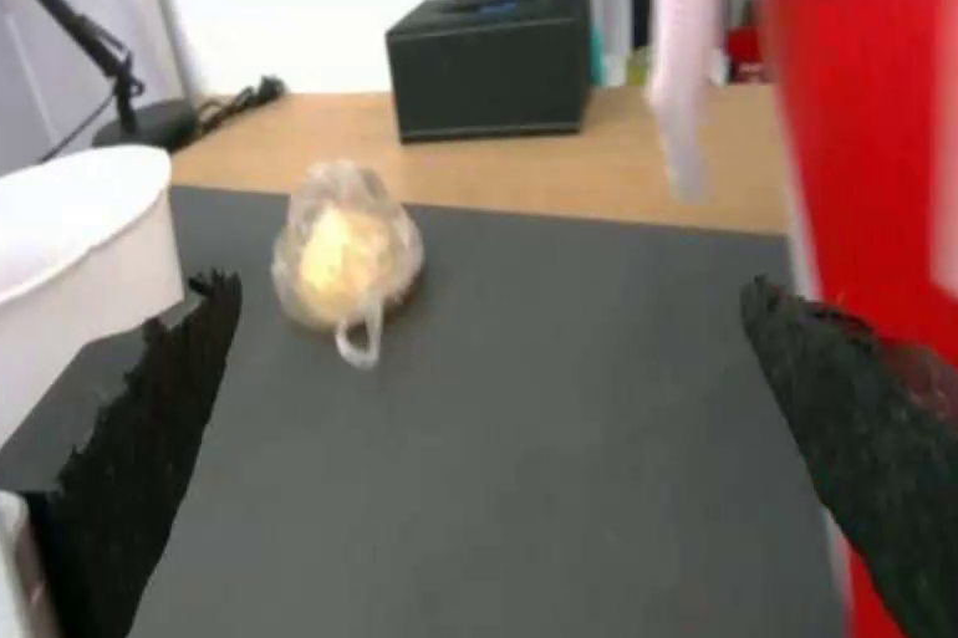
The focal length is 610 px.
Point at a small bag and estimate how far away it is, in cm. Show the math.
Location: (347, 251)
Endpoints: (281, 228), (410, 290)
Size in pixels = sqrt((410 - 281)^2 + (290 - 228)^2) = 143 px
Actual size: about 10.5 cm
Depth = focal length * actual size / size in pixels = 610 * 10.5 / 143 = 44.8 cm
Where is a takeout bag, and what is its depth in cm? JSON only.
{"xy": [902, 97], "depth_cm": 11.7}
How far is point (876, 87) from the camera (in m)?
0.12
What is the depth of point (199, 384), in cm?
10.7
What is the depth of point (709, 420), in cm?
31.8
